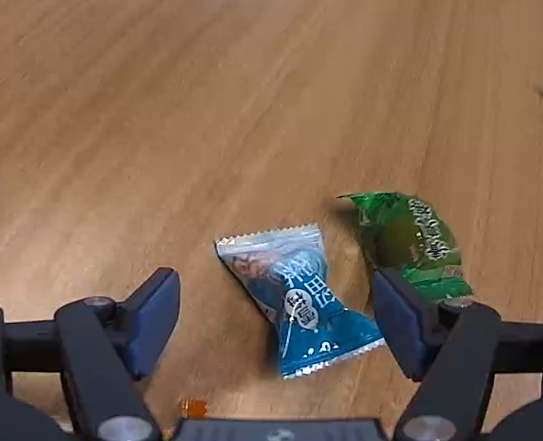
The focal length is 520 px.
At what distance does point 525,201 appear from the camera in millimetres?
316

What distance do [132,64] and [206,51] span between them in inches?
1.63

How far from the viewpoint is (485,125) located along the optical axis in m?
0.330

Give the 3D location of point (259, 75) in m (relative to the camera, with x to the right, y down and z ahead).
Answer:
(-0.006, -0.074, 0.259)

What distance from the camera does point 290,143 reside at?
9.83 inches

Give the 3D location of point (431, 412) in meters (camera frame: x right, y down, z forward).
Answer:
(0.022, 0.027, 0.067)

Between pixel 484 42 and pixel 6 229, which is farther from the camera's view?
pixel 484 42

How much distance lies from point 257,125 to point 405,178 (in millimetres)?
87

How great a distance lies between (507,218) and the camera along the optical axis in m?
0.300

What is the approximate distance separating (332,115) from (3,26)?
0.173m

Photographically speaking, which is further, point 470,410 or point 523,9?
point 523,9

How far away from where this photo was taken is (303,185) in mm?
243

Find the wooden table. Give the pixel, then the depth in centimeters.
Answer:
(144, 107), 22.3 centimeters

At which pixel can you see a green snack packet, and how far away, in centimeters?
[413,240], 21.6 centimeters

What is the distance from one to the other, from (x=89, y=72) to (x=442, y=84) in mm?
226

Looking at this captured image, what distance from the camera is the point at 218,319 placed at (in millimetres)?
200

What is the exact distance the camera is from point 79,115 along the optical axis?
20.7cm

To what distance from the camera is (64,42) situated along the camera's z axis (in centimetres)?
21.7

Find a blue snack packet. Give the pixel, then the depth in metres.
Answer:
[299, 299], 0.184 metres

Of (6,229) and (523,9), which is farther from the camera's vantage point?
(523,9)
